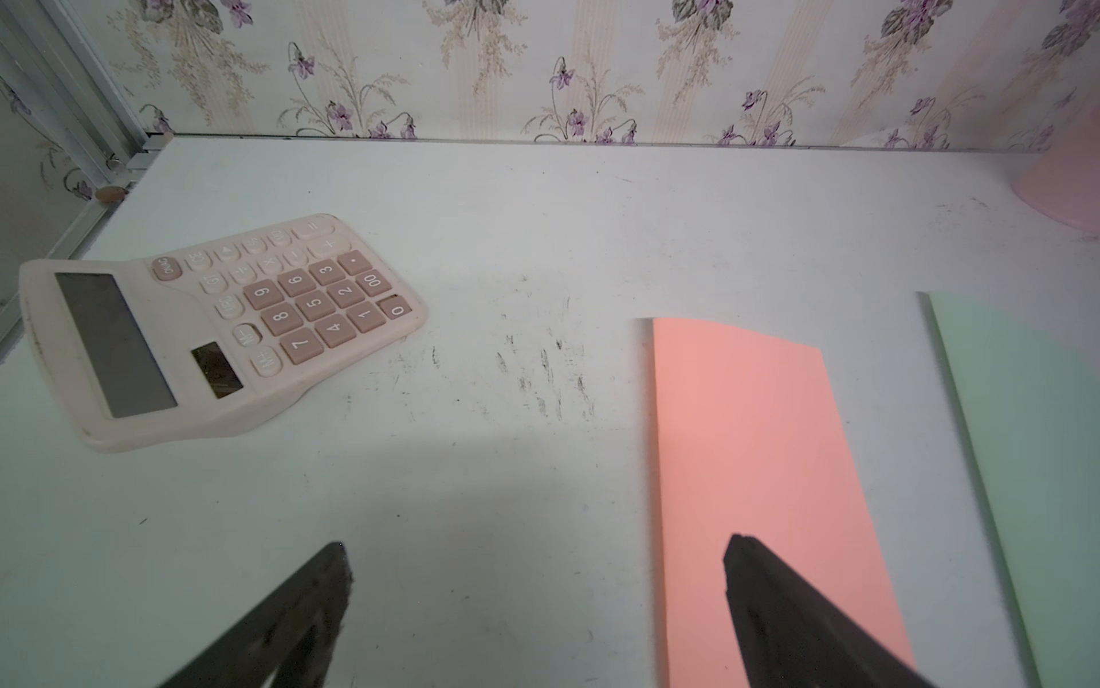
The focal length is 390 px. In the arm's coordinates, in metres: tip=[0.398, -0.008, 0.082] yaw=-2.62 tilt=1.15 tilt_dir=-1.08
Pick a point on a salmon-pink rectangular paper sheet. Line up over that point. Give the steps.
Salmon-pink rectangular paper sheet: at (763, 454)
Going straight down, the gripper lands at: (528, 600)
Error right in the picture ≈ 0.124 m
Error up in the picture ≈ 0.063 m
Picture right, in the arm's axes = (cos(yaw), sin(yaw)) = (cos(-2.62), sin(-2.62)) = (-0.867, -0.498)
Picture up, in the arm's axes = (-sin(yaw), cos(yaw)) = (0.498, -0.867)
Move = error right × picture right + error up × picture up = 0.124 × (-0.867, -0.498) + 0.063 × (0.498, -0.867) = (-0.076, -0.116) m
New position = tip + move = (0.398, -0.008) + (-0.076, -0.116) = (0.322, -0.124) m
Length of the move = √((-0.076)² + (-0.116)²) = 0.139 m
Already lined up (within 0.02 m)? 0.139 ≥ 0.02, so no
